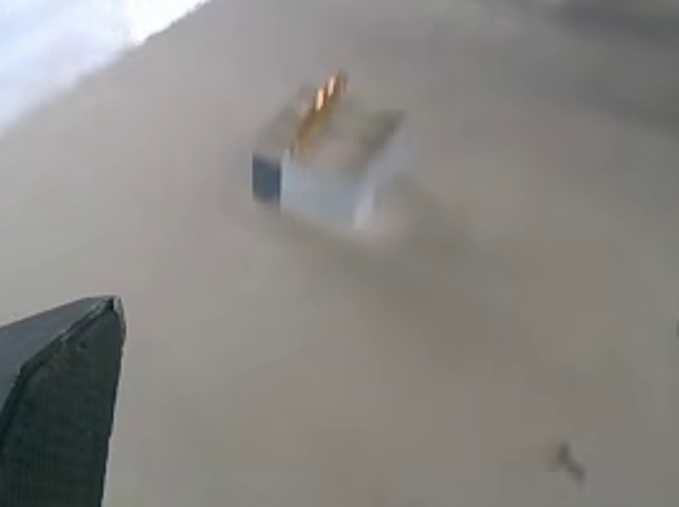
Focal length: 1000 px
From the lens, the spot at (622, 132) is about 27.7 cm away.
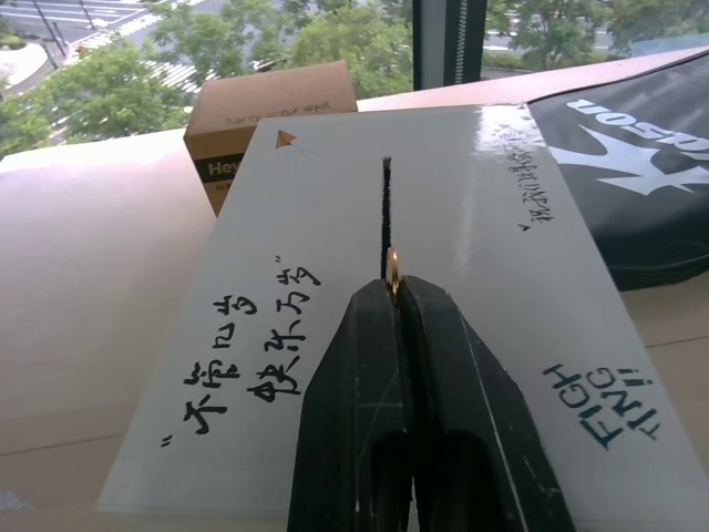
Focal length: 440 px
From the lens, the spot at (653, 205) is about 25.3 cm away.
